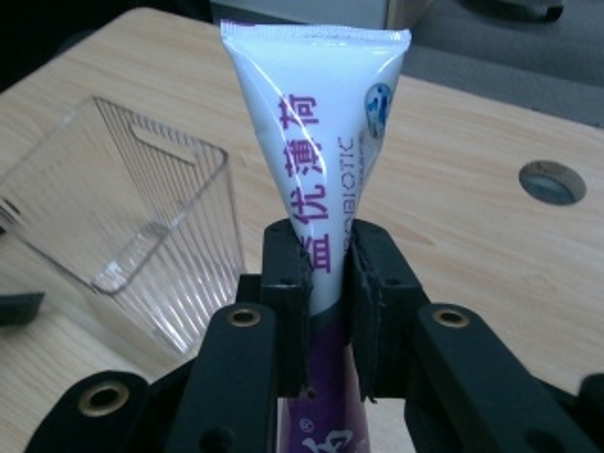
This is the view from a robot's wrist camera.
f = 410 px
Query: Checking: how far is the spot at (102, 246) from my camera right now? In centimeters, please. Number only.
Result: 28.6
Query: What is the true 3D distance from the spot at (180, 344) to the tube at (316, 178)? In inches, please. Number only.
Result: 7.7
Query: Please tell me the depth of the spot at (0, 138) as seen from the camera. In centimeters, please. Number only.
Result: 39.8
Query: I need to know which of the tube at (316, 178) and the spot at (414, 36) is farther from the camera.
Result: spot at (414, 36)
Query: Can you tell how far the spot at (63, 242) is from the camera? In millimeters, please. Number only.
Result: 258
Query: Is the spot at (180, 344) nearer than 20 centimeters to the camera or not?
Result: Nope
